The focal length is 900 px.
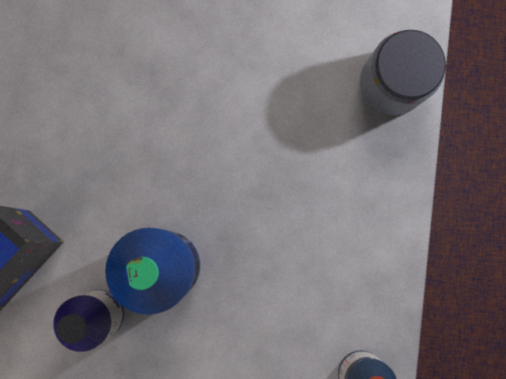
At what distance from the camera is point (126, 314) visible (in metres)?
1.138

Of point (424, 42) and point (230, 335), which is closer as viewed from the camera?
point (424, 42)

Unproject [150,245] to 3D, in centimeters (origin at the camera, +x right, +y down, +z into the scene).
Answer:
(-10.0, 5.5, 87.9)

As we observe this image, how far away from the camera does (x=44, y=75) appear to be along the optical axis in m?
1.154

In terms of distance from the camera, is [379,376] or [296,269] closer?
[379,376]

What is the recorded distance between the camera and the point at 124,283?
2.854ft

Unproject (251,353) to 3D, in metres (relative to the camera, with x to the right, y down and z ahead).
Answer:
(-0.002, 0.207, 1.139)

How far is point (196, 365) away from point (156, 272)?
0.337m

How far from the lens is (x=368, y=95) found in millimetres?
1127

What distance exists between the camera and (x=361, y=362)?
1049 millimetres

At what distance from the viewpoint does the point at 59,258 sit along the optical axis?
114.1cm

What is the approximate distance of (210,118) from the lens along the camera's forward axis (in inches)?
45.51

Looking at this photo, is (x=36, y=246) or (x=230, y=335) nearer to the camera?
(x=36, y=246)

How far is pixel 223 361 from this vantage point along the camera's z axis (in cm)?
113.8

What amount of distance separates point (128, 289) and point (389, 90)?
390mm

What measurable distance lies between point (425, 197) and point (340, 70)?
0.196 meters

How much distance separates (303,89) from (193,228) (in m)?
0.229
